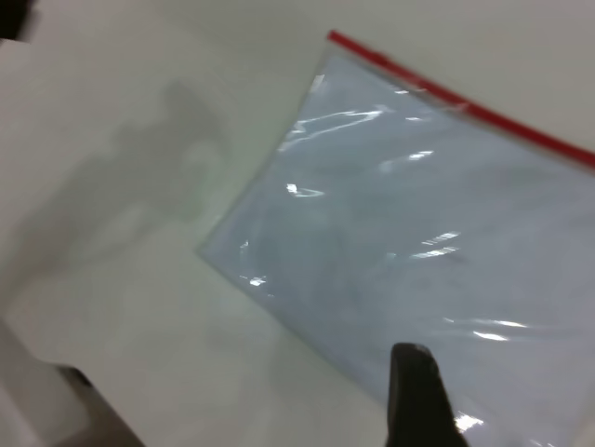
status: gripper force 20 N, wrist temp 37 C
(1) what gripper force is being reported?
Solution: 20 N
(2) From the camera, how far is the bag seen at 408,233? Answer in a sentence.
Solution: Measured from the camera, the bag seen at 408,233 is 425 mm away.
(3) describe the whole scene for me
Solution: A clear plastic bag with a red strip along its top edge lies on a pale surface, with glare on the plastic. Dark, blurry parts, probably the gripper's, poke in at the bottom and the top left corner. A soft shadow falls on the left side.
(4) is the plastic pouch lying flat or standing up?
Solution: It's lying flat.
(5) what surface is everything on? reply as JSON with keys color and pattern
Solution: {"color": "off-white", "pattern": "plain"}
